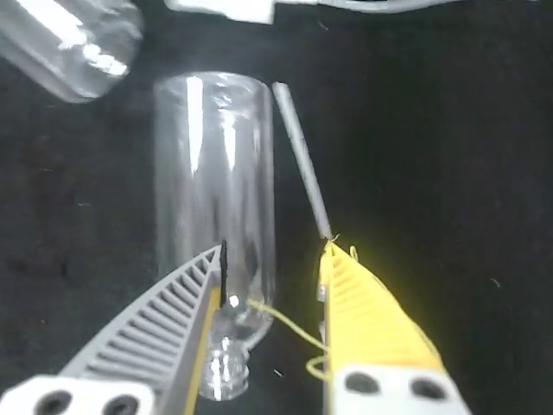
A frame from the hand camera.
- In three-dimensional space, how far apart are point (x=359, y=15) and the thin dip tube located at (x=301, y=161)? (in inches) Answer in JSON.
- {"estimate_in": 2.9}
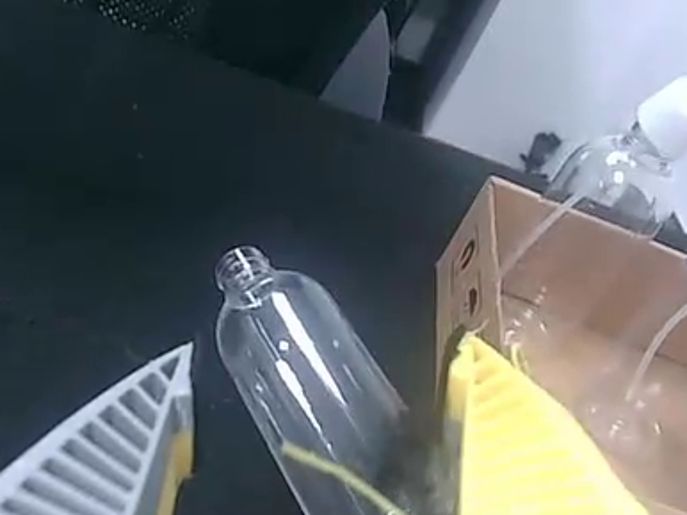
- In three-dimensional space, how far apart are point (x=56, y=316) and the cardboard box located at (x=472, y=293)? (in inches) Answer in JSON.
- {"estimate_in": 5.9}
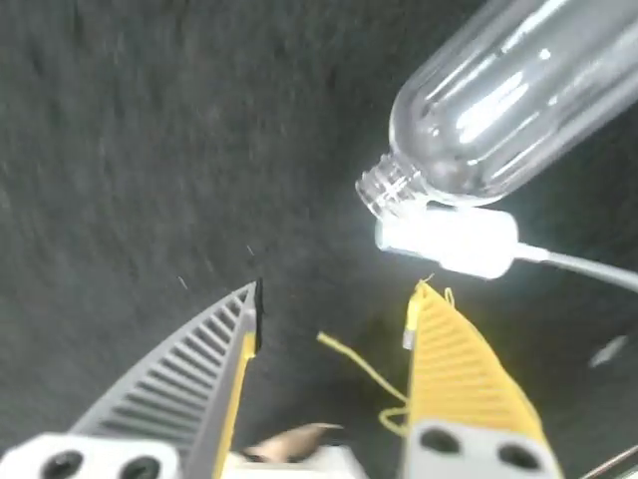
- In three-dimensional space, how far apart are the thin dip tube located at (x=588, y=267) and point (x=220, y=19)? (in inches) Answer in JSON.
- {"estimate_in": 6.1}
